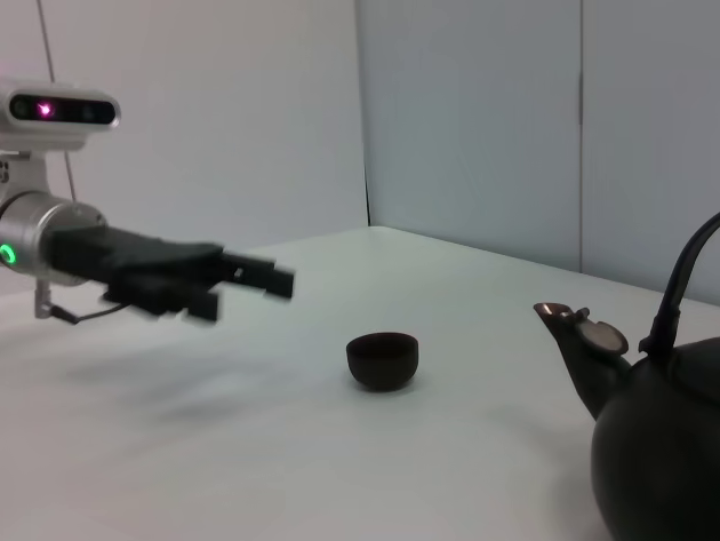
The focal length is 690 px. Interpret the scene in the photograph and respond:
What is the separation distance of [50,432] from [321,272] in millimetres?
391

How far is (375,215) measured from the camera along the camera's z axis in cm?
103.6

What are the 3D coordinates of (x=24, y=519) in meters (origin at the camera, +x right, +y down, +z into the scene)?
(-0.171, 0.128, 0.358)

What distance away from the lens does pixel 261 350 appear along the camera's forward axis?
1.860 ft

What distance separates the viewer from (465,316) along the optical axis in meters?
0.616

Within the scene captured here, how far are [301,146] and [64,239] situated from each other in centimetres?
53.3

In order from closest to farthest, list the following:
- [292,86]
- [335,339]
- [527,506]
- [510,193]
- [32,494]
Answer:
[527,506], [32,494], [335,339], [510,193], [292,86]

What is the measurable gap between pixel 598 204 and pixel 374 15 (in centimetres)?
41.9

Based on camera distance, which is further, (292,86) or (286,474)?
(292,86)

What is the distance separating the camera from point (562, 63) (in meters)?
0.691

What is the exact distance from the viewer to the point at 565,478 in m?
0.360

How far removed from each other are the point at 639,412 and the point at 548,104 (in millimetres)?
516

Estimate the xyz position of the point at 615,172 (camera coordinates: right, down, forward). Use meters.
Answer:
(0.246, -0.095, 0.668)

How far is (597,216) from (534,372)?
0.268 m

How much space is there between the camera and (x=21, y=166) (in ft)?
1.566

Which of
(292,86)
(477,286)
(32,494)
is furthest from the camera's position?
(292,86)

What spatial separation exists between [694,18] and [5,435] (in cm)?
60.1

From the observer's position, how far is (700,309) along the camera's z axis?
59.6 cm

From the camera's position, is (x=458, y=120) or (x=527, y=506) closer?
(x=527, y=506)

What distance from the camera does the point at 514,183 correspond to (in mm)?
784

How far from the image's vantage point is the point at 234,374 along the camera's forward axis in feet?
1.714

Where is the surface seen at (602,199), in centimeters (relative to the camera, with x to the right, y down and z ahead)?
(24.1, -7.0, 68.8)

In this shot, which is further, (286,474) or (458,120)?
(458,120)
